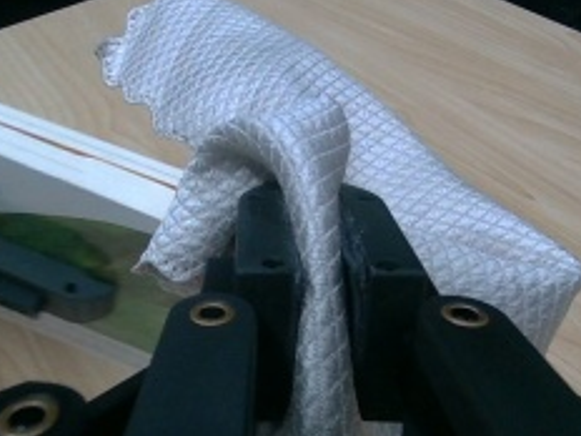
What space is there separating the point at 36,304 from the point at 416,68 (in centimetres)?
34.2

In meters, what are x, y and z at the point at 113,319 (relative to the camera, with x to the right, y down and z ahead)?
(-0.056, 0.032, 0.170)

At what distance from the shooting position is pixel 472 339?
6.6 centimetres

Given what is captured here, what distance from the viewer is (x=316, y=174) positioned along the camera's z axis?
92 millimetres

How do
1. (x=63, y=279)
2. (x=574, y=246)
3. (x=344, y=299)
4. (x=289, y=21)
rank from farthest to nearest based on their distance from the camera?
(x=289, y=21)
(x=574, y=246)
(x=63, y=279)
(x=344, y=299)

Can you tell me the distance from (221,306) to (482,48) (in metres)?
0.419

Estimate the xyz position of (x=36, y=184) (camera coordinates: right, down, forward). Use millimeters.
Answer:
(-59, -8, 122)

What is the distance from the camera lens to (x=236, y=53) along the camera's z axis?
0.132 m

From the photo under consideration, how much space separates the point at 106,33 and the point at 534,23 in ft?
1.181

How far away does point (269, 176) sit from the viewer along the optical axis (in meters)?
0.101

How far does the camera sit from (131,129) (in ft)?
1.203

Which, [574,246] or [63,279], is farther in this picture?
[574,246]

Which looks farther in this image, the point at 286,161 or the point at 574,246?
the point at 574,246

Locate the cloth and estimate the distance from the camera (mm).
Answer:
(311,141), 95 mm

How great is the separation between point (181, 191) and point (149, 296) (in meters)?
0.062

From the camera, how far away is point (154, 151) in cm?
35.0

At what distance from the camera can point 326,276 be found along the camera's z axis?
8.5 cm

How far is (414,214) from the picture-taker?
0.414 ft
